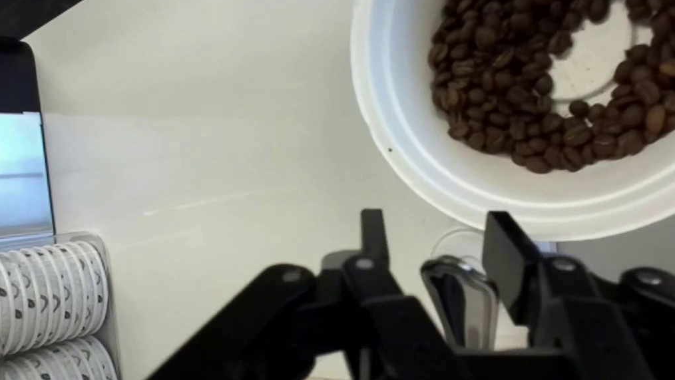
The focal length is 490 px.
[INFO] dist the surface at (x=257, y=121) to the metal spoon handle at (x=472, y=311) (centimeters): 20.0
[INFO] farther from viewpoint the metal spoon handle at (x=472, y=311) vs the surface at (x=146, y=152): surface at (x=146, y=152)
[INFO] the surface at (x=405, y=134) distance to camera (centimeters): 21.0
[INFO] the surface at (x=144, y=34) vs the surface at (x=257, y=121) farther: surface at (x=144, y=34)
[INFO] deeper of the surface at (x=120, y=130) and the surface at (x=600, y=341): surface at (x=120, y=130)
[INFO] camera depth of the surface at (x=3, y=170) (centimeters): 49.4
